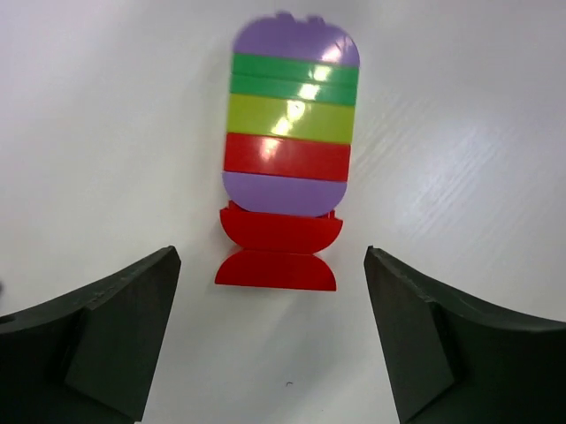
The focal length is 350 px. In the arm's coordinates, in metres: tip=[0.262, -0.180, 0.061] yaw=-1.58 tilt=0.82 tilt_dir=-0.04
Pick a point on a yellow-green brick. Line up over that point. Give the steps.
Yellow-green brick: pixel (256, 115)
Where the gripper would land: (271, 244)
Offset right in the image ≈ -0.007 m
Offset up in the image ≈ 0.066 m
Image right, in the arm's axes = (cos(yaw), sin(yaw)) = (cos(-1.58), sin(-1.58)) = (-0.009, -1.000)
Image up, in the arm's axes = (-sin(yaw), cos(yaw)) = (1.000, -0.009)
Move = offset right × image right + offset up × image up = -0.007 × (-0.009, -1.000) + 0.066 × (1.000, -0.009) = (0.066, 0.006) m
New position = tip + move = (0.262, -0.180) + (0.066, 0.006) = (0.328, -0.174) m
Length of the move = √(0.066² + 0.006²) = 0.066 m
Already lined up (within 0.02 m)? 0.066 ≥ 0.02, so no
